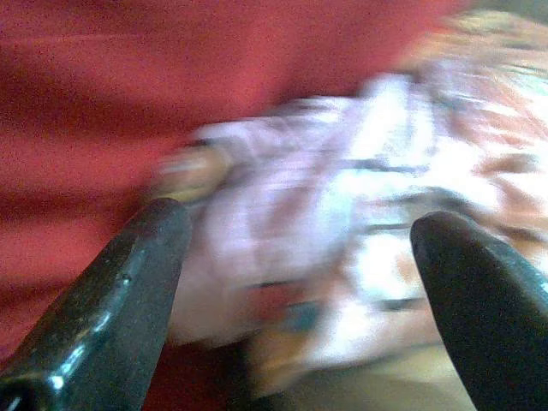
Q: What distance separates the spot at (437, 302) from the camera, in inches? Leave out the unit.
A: 3.5
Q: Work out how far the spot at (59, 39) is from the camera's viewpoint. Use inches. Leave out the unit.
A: 5.0
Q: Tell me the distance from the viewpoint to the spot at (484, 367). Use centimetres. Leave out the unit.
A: 7.1
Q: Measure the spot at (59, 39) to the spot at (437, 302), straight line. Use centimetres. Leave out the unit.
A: 15.4
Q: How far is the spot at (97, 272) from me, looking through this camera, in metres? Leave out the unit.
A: 0.066
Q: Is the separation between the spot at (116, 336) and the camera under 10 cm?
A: yes
